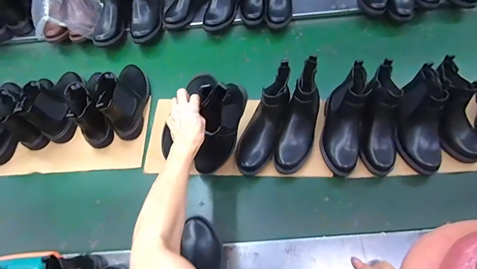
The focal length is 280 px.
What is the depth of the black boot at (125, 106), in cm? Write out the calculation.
Edges: (129, 64), (129, 140)
Physical size ~ 22.7 cm
Apparent size = 140 - 64 = 76 px
Distance = focal length * physical size / apparent size = 280 * 22.7 / 76 = 83.6 cm
